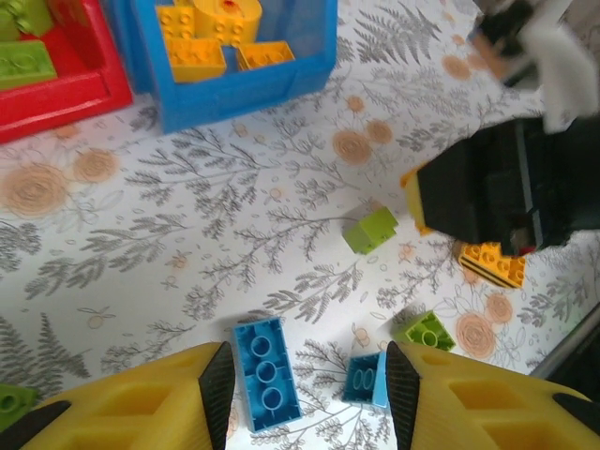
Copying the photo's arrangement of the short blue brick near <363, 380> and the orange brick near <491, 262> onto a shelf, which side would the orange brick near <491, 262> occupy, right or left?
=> right
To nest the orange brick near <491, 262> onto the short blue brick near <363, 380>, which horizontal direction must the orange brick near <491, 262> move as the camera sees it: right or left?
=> left
